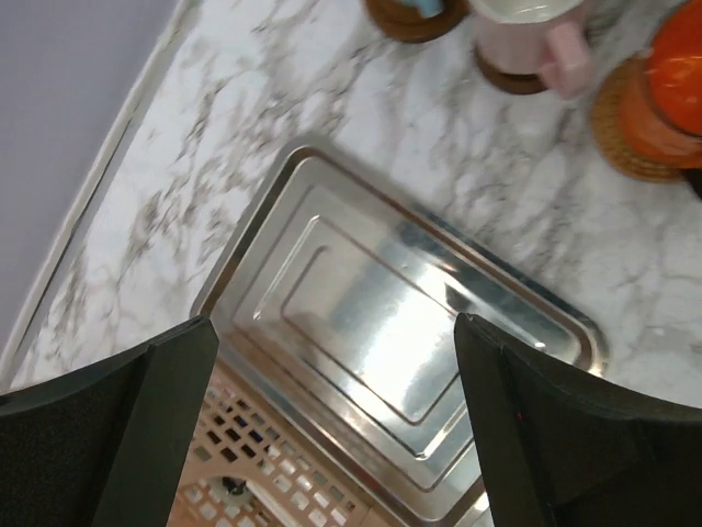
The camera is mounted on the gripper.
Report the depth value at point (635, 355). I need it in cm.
I'd estimate 33.7cm.

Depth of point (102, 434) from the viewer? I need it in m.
The camera is 0.083m from point (102, 434).

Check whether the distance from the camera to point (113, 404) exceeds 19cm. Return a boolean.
False

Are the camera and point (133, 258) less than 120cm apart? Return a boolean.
True

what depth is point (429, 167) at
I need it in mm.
390mm.

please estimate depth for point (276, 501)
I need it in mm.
349mm or so.

